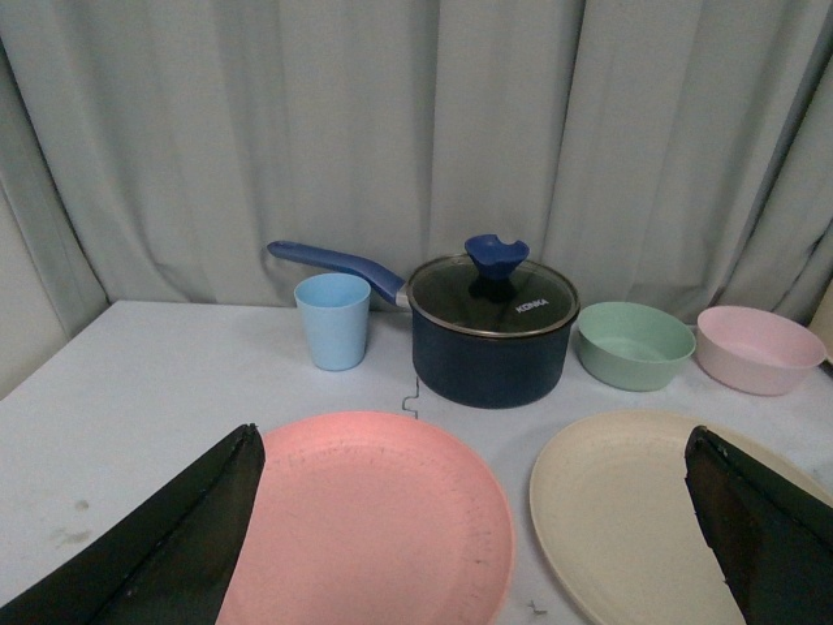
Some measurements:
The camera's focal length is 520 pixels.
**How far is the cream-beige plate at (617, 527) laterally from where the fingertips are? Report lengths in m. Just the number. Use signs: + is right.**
0.140

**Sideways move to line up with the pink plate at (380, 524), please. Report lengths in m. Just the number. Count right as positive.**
-0.035

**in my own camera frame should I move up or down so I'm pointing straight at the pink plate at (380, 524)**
down

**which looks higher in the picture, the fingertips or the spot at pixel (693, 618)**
the fingertips

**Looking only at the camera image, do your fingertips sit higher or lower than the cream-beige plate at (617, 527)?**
higher

